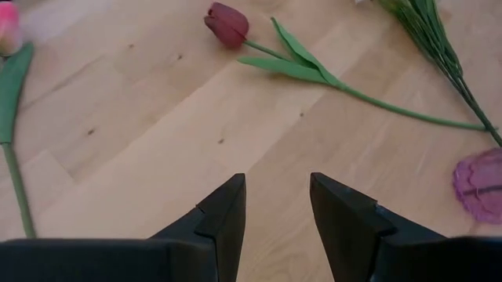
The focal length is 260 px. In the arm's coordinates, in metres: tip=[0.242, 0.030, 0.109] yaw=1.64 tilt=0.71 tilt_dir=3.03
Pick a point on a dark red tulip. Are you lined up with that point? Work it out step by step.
Dark red tulip: pixel (227, 23)
Spot straight below the gripper: (243, 212)
Offset right in the image ≈ -0.021 m
Offset up in the image ≈ 0.182 m
Image right, in the arm's axes = (cos(yaw), sin(yaw)) = (cos(1.64), sin(1.64)) = (-0.069, 0.998)
Image up, in the arm's axes = (-sin(yaw), cos(yaw)) = (-0.998, -0.069)
Move = offset right × image right + offset up × image up = -0.021 × (-0.069, 0.998) + 0.182 × (-0.998, -0.069) = (-0.180, -0.034) m
New position = tip + move = (0.242, 0.030) + (-0.180, -0.034) = (0.062, -0.004) m
Length of the move = √((-0.180)² + (-0.034)²) = 0.183 m
Lined up (within 0.02 m)? 0.183 ≥ 0.02, so no
